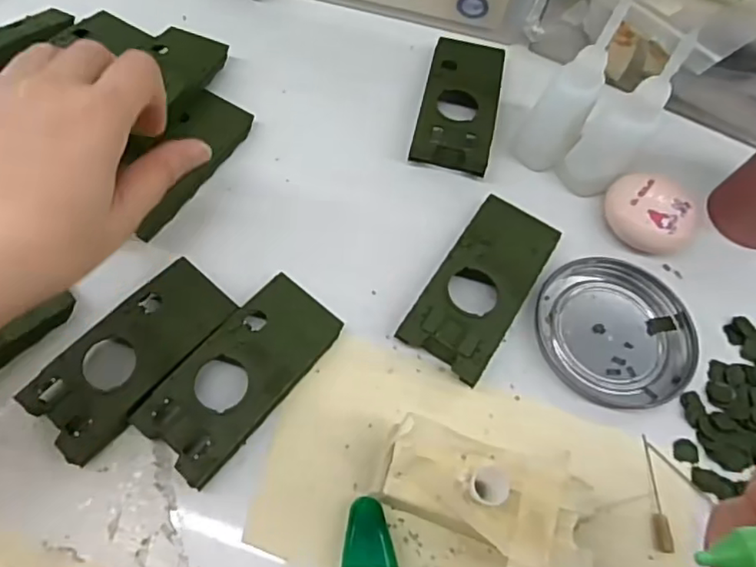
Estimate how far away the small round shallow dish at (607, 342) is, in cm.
31.8
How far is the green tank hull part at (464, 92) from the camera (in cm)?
38.3
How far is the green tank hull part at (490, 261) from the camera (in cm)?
32.3
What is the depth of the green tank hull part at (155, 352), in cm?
30.5
